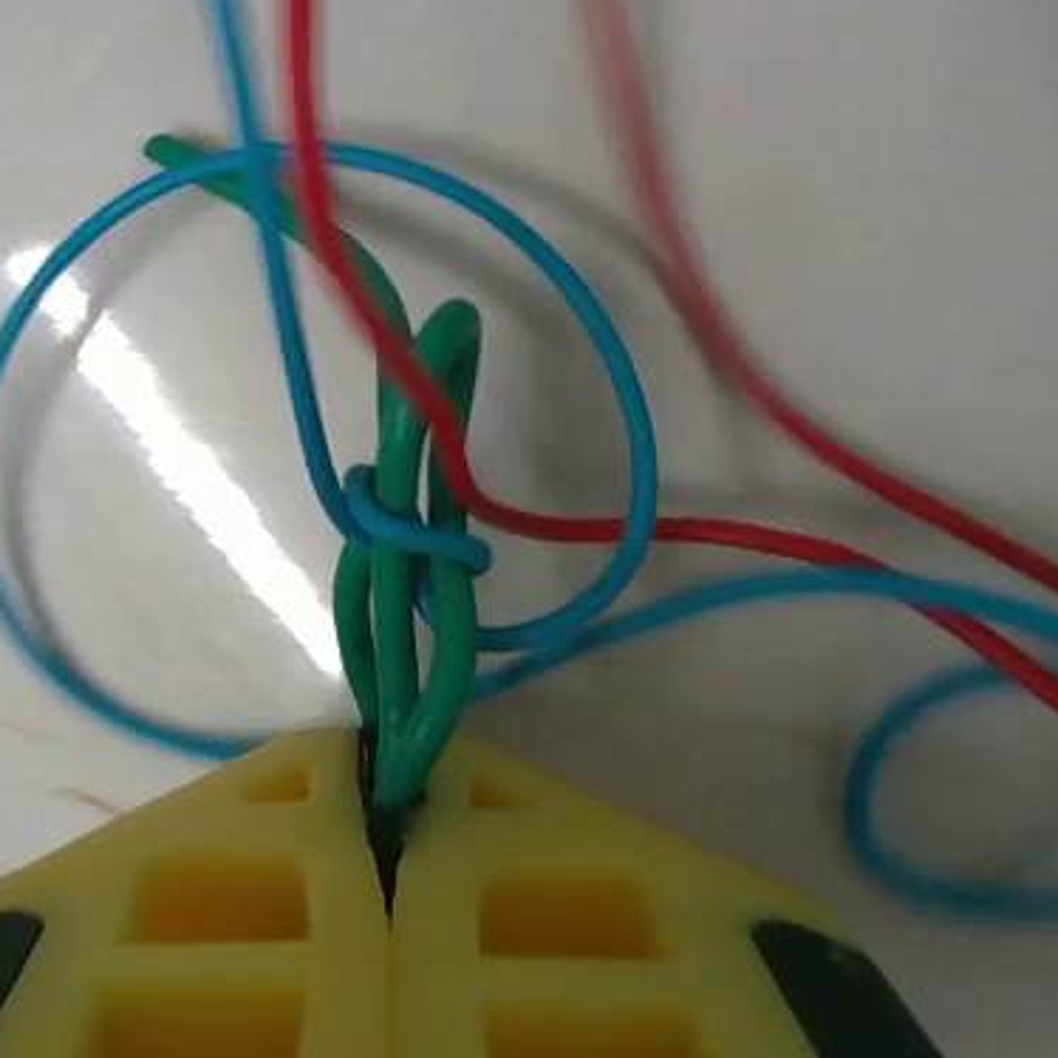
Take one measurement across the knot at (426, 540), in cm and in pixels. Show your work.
Real size ≈ 1.2 cm
Edges: (342, 484), (476, 573)
Size in the image = sqrt((476 - 342)^2 + (573 - 484)^2) = 161 px
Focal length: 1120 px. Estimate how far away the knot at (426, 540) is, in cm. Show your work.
Distance = focal length * real size / size in the image = 1120 * 1.2 / 161 = 8.3 cm
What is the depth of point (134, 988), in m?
0.058
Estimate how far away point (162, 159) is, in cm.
10.2
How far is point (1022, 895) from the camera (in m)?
0.090
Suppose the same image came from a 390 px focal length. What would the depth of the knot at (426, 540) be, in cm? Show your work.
Distance = focal length * real size / size in the image = 390 * 1.2 / 161 = 2.9 cm
